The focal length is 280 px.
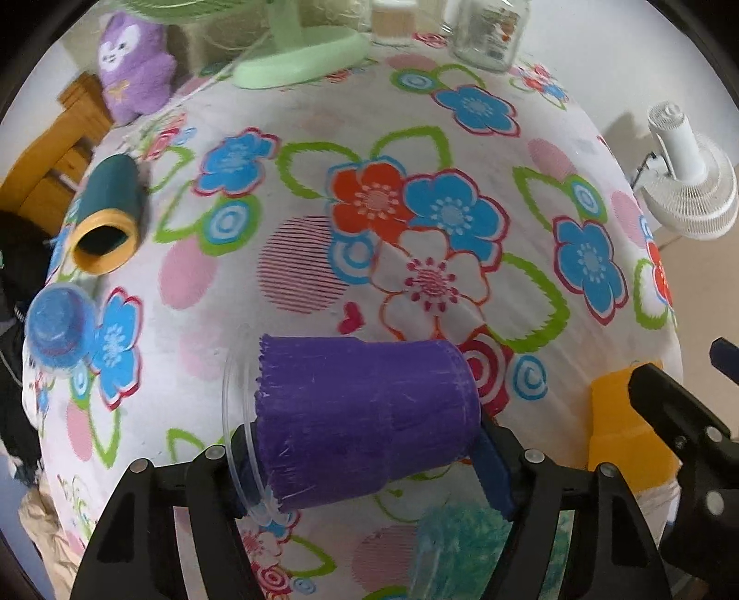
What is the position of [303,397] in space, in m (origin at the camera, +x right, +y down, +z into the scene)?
(-0.019, 0.021, 0.073)

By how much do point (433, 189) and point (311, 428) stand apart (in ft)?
0.546

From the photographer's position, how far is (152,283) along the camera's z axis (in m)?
0.164

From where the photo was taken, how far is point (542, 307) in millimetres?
155

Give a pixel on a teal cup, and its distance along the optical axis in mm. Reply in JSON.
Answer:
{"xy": [458, 540], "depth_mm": 88}

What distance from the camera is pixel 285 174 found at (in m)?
0.179

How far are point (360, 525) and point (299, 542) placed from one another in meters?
0.040

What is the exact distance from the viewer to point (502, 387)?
0.145 meters

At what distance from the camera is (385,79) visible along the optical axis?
8.16 inches

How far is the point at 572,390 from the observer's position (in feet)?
0.469

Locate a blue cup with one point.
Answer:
(59, 324)

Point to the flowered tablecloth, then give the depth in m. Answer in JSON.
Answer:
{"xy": [322, 138], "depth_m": 0.187}

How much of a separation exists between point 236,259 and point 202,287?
0.030 metres

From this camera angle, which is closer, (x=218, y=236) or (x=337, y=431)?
(x=337, y=431)

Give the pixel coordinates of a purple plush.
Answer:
(135, 63)

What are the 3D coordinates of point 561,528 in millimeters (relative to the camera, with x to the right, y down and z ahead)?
(127, 139, 119)

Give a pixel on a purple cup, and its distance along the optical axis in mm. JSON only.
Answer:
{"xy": [364, 415], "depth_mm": 75}

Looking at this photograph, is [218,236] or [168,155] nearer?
[218,236]

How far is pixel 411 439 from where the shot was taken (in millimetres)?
79

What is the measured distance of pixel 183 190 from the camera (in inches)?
7.15

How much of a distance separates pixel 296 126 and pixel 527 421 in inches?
10.84

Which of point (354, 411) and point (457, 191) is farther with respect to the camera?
point (457, 191)
